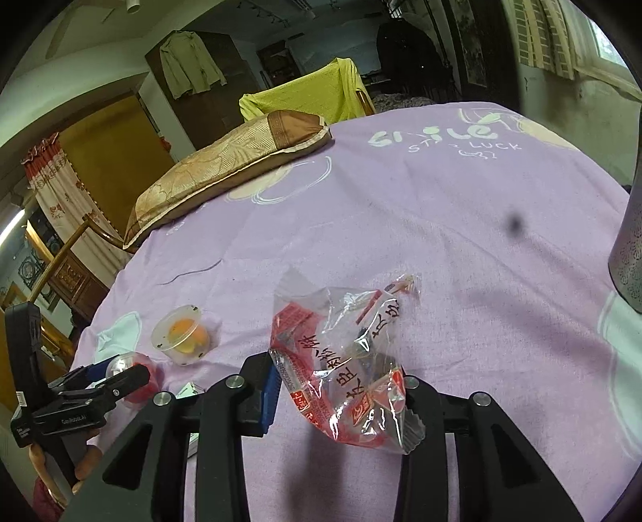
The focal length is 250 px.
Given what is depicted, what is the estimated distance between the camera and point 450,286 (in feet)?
0.513

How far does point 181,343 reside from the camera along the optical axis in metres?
0.174

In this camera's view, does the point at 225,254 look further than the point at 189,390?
Yes

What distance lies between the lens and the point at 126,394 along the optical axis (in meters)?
0.131

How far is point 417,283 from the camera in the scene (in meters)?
0.169

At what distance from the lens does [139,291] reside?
1.125 feet

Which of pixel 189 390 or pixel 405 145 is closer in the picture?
pixel 189 390

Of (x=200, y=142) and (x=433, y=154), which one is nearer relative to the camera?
(x=433, y=154)

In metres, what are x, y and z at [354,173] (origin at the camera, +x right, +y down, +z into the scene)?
(0.045, -0.142, 0.327)

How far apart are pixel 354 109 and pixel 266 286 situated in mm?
1056

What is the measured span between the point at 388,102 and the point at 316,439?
3154mm

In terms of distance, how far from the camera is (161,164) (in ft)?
6.195

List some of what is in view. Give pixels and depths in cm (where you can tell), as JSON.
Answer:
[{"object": "metal flask", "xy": [630, 249]}, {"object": "small candy wrapper", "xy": [401, 287], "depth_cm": 17.1}, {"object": "crinkled clear plastic bag", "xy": [341, 349]}]

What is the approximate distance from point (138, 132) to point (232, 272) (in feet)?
8.139

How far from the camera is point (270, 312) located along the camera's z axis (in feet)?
0.663

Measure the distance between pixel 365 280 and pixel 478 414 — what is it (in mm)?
139

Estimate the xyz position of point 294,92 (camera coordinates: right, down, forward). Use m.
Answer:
(-0.130, -0.837, 0.912)

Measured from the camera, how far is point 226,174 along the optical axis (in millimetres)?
469
